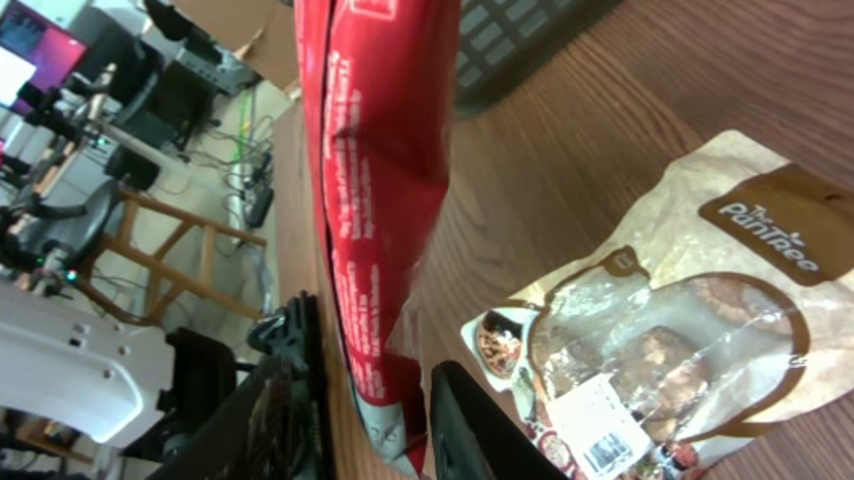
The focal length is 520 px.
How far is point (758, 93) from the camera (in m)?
0.33
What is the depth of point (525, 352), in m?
0.33
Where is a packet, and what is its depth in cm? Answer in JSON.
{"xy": [694, 334], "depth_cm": 27.3}
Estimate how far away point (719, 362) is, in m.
0.26
